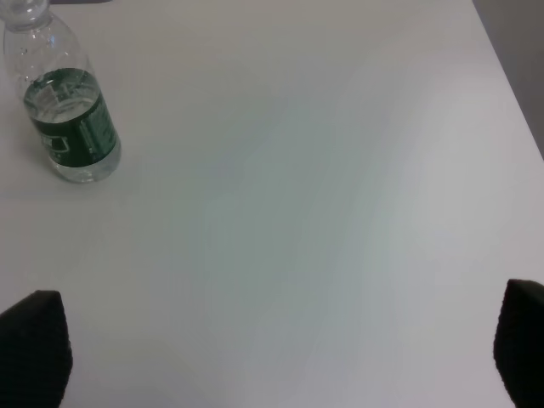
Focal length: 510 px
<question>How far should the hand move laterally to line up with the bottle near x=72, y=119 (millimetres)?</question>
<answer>left 145 mm</answer>
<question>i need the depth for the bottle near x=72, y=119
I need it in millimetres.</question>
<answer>368 mm</answer>
